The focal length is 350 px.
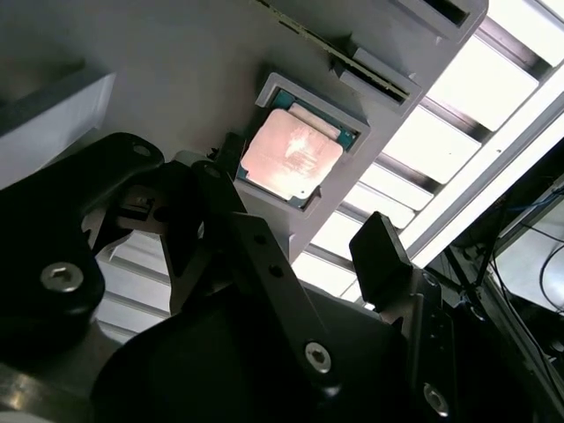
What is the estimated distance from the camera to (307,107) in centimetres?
17.1

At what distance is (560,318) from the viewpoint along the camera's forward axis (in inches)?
59.30

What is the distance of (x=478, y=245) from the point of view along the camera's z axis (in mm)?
1258

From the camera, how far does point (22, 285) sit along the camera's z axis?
0.181 ft

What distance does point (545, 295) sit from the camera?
129.3cm

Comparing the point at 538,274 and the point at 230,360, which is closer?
the point at 230,360

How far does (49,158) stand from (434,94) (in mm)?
187

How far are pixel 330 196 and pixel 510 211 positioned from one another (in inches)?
40.98

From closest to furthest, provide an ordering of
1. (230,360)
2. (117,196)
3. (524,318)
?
(230,360) < (117,196) < (524,318)

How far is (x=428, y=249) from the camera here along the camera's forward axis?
0.24 meters

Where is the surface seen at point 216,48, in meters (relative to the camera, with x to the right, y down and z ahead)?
(-0.030, -0.076, 0.165)

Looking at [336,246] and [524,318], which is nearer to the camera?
[336,246]

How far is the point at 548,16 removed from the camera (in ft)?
0.53

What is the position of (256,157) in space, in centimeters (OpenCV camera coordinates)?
(-1.2, -2.7, 18.1)

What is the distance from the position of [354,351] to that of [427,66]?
5.79 inches

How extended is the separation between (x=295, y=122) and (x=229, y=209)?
0.09 m

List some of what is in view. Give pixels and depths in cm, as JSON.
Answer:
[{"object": "cpu", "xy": [291, 153], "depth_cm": 18.0}]

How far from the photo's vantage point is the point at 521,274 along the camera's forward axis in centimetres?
122.9
